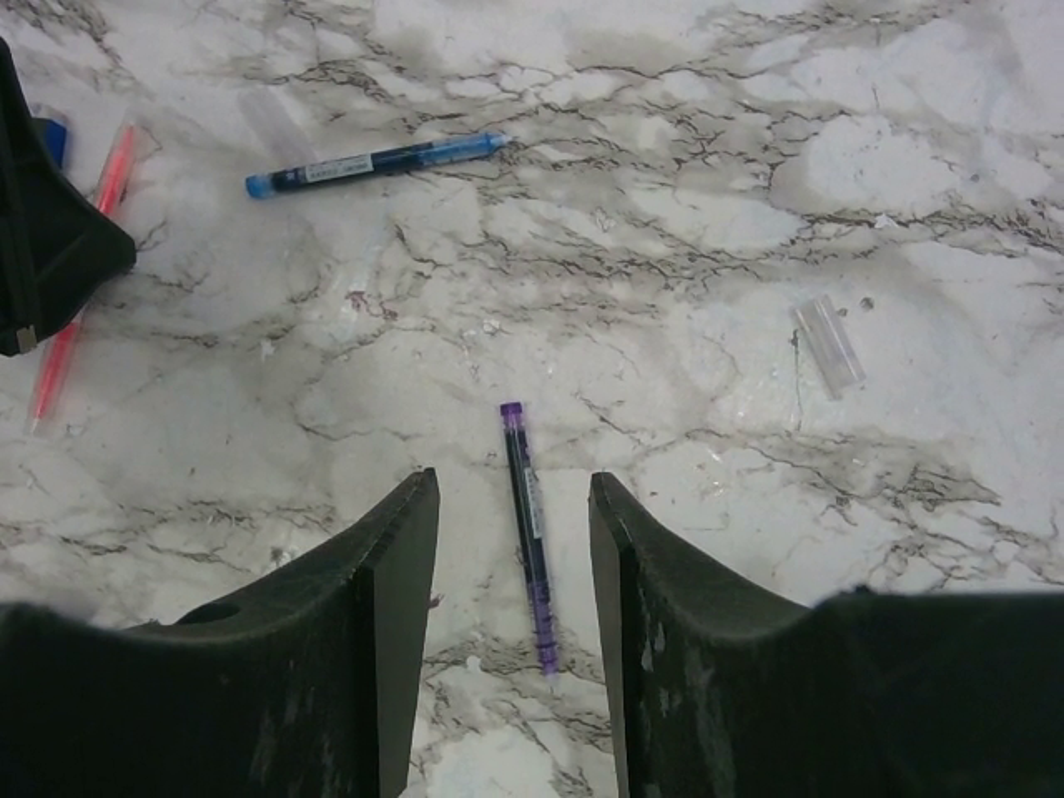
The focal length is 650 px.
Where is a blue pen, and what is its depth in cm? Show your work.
Position in the image: (449, 150)
Edge pixels: (246, 189), (508, 139)
Size in pixels = sqrt((508 - 246)^2 + (189 - 139)^2) = 267 px
Physical size: about 11.9 cm
Distance = focal length * physical size / size in pixels = 650 * 11.9 / 267 = 29.0 cm
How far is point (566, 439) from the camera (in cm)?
28.5
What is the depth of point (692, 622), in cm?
6.5
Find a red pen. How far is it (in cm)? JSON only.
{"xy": [112, 183], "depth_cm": 29.8}
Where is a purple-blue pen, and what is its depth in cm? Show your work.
Position in the image: (522, 477)
Edge pixels: (513, 402), (552, 683)
Size in pixels = sqrt((552 - 513)^2 + (683 - 402)^2) = 284 px
Physical size: about 12.2 cm
Distance = focal length * physical size / size in pixels = 650 * 12.2 / 284 = 27.9 cm
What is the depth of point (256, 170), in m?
0.30
